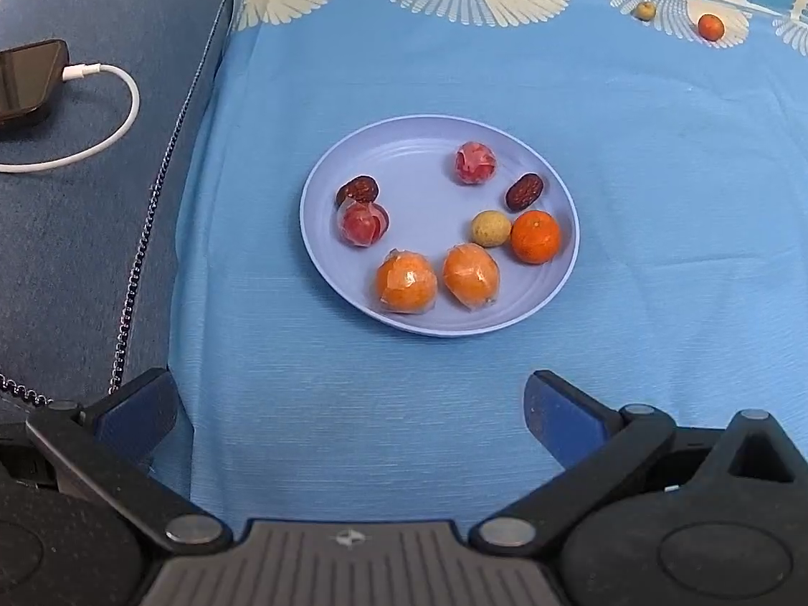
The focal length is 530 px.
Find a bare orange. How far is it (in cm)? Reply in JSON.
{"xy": [535, 235], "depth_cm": 35.4}
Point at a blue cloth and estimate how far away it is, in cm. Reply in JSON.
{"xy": [692, 168], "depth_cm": 42.4}
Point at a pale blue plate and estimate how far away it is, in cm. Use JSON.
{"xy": [419, 321], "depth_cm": 34.1}
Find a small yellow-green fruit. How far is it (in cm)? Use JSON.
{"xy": [490, 227], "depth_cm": 36.5}
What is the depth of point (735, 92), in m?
0.488
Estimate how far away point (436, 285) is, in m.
0.339
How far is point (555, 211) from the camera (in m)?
0.380
